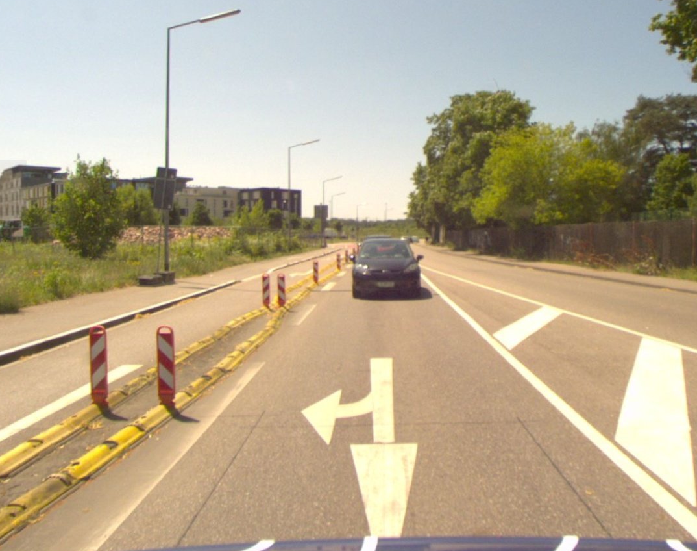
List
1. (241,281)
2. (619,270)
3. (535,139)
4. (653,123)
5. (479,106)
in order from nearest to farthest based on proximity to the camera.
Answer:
(241,281)
(619,270)
(535,139)
(479,106)
(653,123)

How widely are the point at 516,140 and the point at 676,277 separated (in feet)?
63.2

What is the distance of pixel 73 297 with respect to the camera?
14298mm

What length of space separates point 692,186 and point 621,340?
2655 inches

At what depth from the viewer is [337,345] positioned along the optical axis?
9.08 m

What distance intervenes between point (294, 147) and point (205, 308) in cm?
3334

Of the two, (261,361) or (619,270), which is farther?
(619,270)

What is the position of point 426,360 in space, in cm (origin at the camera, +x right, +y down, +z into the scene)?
(107, 113, 797)

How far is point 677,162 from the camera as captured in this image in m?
67.4

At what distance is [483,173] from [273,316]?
30.4 meters

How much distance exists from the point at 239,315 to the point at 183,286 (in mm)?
6784

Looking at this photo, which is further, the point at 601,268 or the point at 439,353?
the point at 601,268

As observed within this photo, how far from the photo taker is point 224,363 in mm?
8151

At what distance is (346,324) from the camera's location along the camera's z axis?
11.1 metres

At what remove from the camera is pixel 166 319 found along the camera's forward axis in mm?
12448

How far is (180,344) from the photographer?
31.4ft

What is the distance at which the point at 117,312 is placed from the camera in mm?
12725

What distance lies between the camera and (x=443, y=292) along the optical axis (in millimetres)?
17005

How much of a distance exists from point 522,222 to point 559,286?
17.4m

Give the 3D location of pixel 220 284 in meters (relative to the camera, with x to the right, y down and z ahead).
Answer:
(-4.09, 0.25, 19.44)

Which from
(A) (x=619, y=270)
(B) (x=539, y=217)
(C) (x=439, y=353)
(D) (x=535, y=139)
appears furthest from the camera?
(D) (x=535, y=139)

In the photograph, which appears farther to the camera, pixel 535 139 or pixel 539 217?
pixel 535 139

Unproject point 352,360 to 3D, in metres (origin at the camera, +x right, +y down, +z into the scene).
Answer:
(0.08, 1.12, 8.01)
